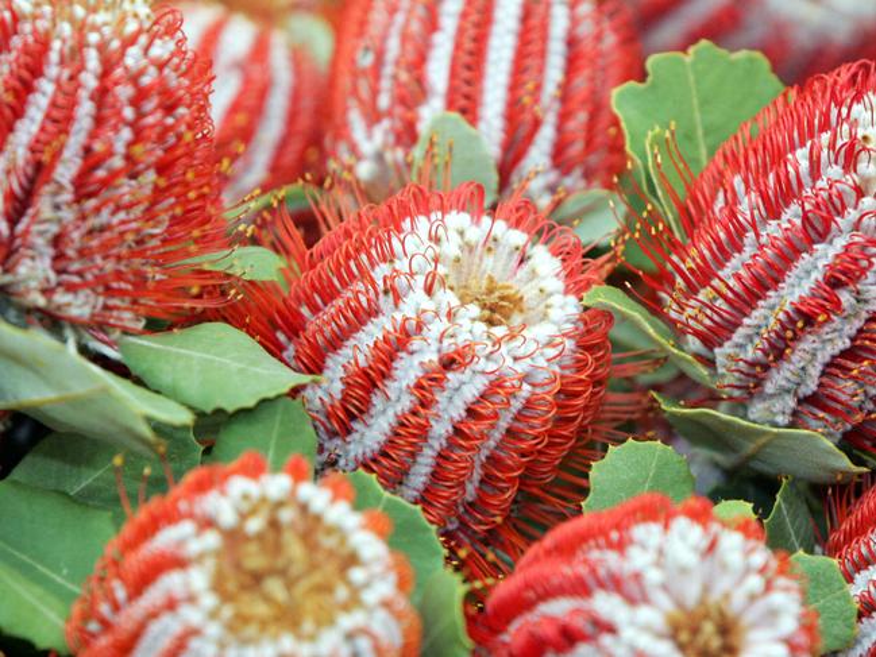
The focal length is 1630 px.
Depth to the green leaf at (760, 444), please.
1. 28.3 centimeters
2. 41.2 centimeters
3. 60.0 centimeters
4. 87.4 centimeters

2. 41.2 centimeters

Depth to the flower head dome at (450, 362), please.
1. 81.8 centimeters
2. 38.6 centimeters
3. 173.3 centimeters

2. 38.6 centimeters

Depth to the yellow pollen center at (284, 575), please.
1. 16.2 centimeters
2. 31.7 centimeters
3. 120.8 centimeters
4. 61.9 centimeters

2. 31.7 centimeters

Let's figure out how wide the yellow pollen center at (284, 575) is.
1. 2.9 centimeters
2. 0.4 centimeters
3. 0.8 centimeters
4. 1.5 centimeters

1. 2.9 centimeters

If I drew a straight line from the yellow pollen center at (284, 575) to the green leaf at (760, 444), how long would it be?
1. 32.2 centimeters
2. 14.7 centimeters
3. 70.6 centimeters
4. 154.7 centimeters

2. 14.7 centimeters

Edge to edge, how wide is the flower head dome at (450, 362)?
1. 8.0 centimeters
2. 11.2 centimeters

1. 8.0 centimeters

